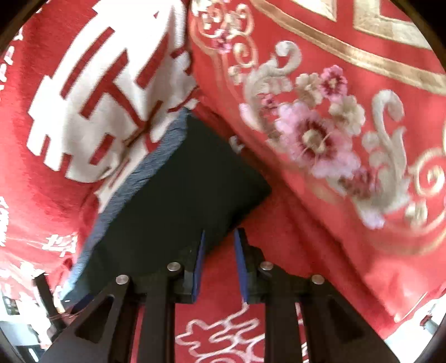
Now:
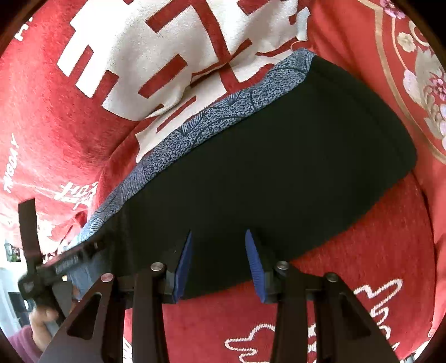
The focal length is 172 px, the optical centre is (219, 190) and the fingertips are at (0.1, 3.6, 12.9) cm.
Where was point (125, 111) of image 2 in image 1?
[83, 177]
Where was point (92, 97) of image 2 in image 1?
[58, 171]
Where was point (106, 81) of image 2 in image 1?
[65, 160]
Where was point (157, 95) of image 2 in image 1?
[102, 162]
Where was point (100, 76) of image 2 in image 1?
[59, 156]
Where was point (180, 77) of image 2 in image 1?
[114, 147]
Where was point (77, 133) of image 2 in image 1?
[53, 197]
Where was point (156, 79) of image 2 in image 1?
[98, 152]
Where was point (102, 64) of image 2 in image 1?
[59, 148]
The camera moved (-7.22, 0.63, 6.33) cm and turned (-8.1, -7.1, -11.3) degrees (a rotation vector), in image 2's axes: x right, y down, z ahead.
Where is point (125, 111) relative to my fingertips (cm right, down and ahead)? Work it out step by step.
Match in image 1: (83, 177)
Lens distortion: too large to triangulate
Depth by eye ≈ 18.9 cm
Right of the camera ≈ -12.6 cm
Down from the camera ≈ -10.6 cm
From the fingertips = (right, down, depth) − fingertips = (-12.6, -10.6, 18.9) − (0.1, 3.6, 12.9) = (-12.7, -14.2, 6.0) cm
If I closed now, would that point be between the fingertips? no
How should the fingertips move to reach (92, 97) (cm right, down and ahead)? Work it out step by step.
Match in image 1: (58, 171)
Lens distortion: too large to triangulate
Depth by eye ≈ 14.5 cm
Right of the camera ≈ -15.7 cm
Down from the camera ≈ -11.4 cm
From the fingertips = (right, down, depth) − fingertips = (-15.7, -11.4, 14.5) − (0.1, 3.6, 12.9) = (-15.8, -15.0, 1.6) cm
If I closed now, would that point be between the fingertips? no
